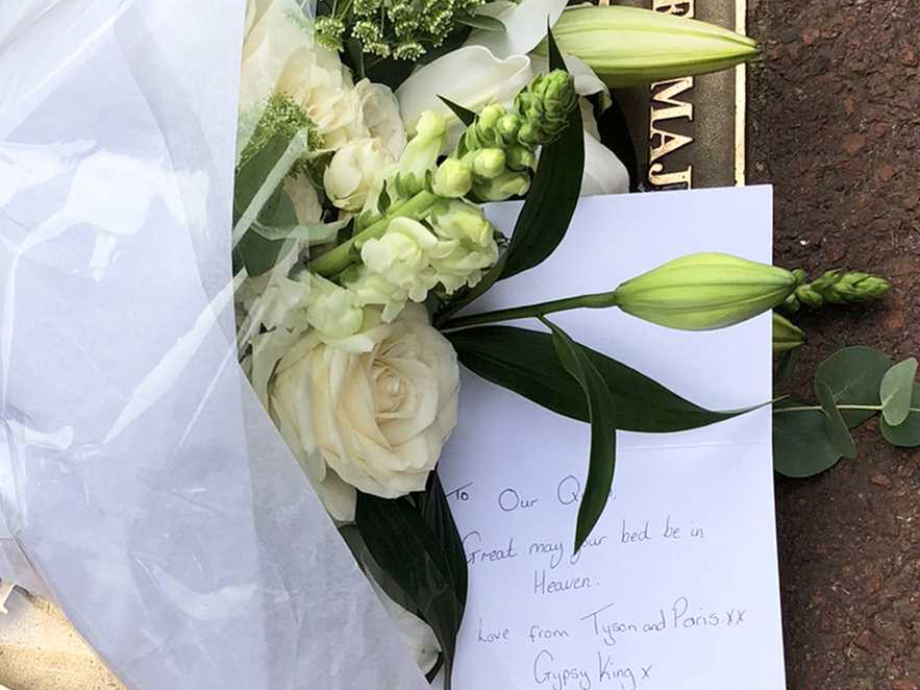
### Before the grasp: does the green leaf located at 564,394 fit within a 4 centimetres grip aperture? Write 1 for yes and 0 for no.
1

### Longest visible extent of the green leaf located at 564,394 (centimetres)? Roughly is fine. Use a full sentence.
Along its longest axis, the green leaf located at 564,394 measures 12 centimetres.

